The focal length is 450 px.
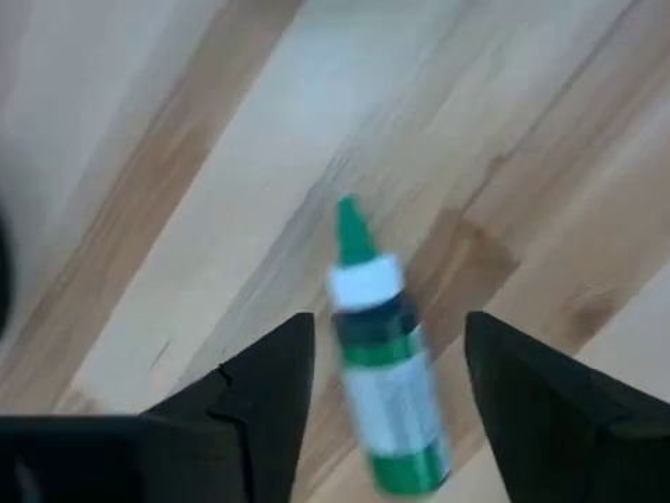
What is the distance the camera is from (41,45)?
193mm

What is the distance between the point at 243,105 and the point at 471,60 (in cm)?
9.1

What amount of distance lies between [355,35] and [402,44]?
19 millimetres

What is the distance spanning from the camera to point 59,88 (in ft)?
0.643

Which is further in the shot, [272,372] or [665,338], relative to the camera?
[665,338]

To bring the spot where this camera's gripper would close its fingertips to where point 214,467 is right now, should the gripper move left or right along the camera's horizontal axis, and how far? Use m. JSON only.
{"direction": "left", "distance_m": 0.028}

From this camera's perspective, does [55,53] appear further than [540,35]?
Yes

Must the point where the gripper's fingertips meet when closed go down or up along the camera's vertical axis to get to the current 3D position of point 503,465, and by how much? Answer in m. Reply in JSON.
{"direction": "down", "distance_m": 0.021}

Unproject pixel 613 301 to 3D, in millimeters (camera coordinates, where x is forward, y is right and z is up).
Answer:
(181, 115, -20)

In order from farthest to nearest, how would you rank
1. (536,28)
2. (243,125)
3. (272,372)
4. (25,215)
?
1. (25,215)
2. (243,125)
3. (536,28)
4. (272,372)

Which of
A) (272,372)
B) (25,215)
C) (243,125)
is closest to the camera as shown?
(272,372)

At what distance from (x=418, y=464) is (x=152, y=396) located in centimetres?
13.3

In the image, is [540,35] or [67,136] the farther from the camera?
[67,136]

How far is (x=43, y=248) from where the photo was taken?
21.5 cm

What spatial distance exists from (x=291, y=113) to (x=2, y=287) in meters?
0.160

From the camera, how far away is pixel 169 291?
21.0 cm

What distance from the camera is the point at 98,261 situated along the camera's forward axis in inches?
8.35

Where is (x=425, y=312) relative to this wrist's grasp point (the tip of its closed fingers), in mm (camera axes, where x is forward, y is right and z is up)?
(85, 25, -6)

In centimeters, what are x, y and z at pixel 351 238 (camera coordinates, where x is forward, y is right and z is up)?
(17.3, 0.6, 0.5)

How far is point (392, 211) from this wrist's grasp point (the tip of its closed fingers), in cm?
8.6

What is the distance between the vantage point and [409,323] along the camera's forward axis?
17.0 centimetres

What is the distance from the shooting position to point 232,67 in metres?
0.183

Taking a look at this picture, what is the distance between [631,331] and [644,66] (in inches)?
4.11

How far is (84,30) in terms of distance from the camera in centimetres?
18.9

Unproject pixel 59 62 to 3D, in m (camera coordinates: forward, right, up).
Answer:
(0.193, -0.116, 0.079)

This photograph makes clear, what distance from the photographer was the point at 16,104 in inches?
7.89
